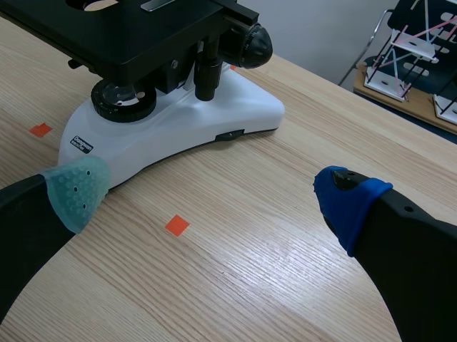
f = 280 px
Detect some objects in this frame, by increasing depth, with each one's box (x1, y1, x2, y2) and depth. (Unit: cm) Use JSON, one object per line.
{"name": "black and white microscope", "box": [0, 0, 284, 187], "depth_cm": 28.5}
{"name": "orange square marker", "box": [165, 214, 189, 237], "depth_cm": 30.5}
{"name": "orange square marker", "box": [29, 123, 51, 138], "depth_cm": 34.4}

